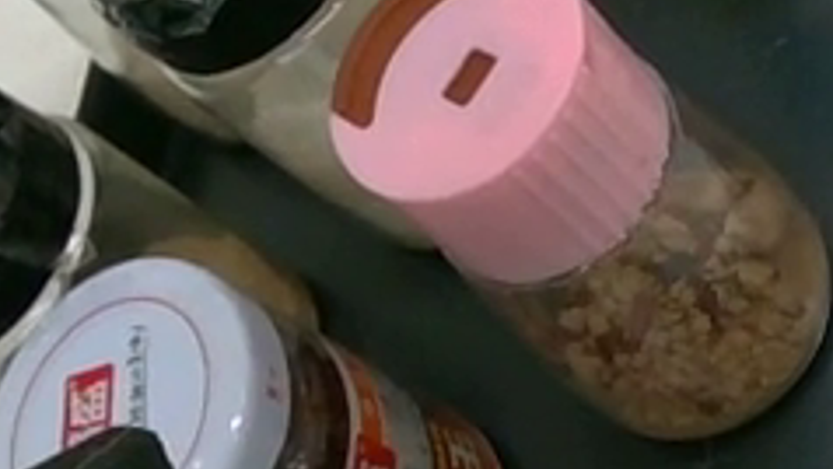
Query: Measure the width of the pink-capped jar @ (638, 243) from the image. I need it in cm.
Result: 4.7 centimetres
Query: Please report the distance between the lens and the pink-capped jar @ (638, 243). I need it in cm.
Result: 23.3 centimetres
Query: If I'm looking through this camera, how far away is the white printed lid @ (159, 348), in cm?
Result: 23.8 centimetres
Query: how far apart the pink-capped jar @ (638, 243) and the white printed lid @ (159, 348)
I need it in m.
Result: 0.085 metres
